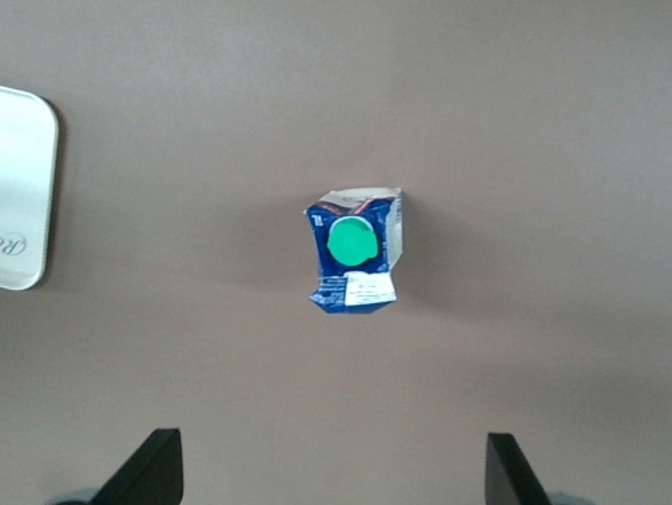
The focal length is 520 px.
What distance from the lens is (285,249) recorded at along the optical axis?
0.572 m

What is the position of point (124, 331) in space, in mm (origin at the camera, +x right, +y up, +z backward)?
(-245, -93, -618)

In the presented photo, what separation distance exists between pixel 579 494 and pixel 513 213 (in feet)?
1.117

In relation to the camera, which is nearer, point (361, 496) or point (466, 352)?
point (466, 352)

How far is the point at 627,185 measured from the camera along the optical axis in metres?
0.508

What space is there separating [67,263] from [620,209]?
61.1 cm

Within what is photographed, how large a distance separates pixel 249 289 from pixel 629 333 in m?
0.420

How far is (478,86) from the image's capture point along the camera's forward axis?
51.2 centimetres

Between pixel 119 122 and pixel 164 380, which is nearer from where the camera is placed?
pixel 119 122

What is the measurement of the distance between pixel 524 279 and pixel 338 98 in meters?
0.274

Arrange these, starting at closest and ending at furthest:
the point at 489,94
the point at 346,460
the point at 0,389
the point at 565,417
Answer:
1. the point at 489,94
2. the point at 565,417
3. the point at 346,460
4. the point at 0,389

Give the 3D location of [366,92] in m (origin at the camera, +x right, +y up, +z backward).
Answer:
(0.032, 0.163, -0.529)

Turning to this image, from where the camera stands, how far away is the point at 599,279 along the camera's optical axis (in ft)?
1.735

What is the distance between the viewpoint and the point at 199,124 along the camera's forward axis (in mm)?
561

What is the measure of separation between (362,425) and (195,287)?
0.813 feet

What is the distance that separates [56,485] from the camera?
670 mm

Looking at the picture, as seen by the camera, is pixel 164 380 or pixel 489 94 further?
pixel 164 380

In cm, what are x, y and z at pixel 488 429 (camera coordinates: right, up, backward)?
(17.4, -20.2, -57.6)

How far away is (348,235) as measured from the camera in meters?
0.355

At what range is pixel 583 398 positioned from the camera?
1.818ft

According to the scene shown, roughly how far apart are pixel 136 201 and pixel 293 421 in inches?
12.08

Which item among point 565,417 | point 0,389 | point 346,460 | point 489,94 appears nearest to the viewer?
point 489,94

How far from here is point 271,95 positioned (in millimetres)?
544
